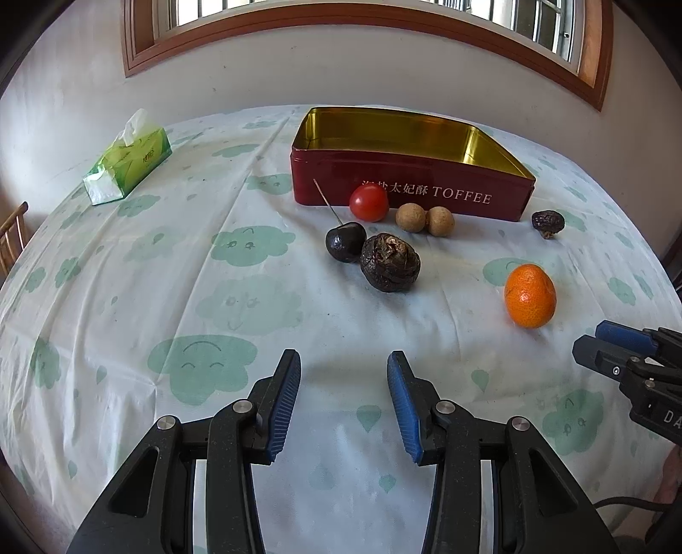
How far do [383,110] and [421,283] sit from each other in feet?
0.88

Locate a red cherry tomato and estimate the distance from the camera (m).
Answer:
[369,203], 0.188 m

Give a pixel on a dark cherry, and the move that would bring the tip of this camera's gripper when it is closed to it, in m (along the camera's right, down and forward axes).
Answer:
(344, 241), offset (0.001, -0.064, 0.033)

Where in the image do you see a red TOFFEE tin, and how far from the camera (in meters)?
(409,194), 0.208 meters

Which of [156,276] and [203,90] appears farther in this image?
[203,90]

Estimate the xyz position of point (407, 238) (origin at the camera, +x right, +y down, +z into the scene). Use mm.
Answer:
(50, -38, 195)

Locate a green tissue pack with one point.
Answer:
(128,164)

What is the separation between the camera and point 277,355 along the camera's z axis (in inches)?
5.24

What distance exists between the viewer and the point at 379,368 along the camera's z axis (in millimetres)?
130

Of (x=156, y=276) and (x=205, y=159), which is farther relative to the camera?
(x=205, y=159)

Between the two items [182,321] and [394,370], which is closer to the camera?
[394,370]

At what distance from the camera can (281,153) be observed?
0.29 meters

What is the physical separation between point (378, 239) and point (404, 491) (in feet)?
0.45

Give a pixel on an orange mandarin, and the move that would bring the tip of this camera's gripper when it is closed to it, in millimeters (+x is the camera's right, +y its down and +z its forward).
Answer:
(530,295), offset (112, -30, -3)

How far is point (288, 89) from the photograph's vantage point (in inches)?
21.03

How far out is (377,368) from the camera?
0.13 metres

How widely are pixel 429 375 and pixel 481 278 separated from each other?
0.294ft

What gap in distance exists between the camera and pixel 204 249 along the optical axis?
183 mm

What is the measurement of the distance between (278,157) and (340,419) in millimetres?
292

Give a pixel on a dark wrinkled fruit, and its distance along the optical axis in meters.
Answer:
[390, 262], 0.146 meters

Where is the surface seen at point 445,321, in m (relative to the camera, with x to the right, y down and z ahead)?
(0.062, 0.020, 0.149)

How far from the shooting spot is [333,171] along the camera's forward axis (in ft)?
0.64

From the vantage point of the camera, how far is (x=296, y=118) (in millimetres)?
410
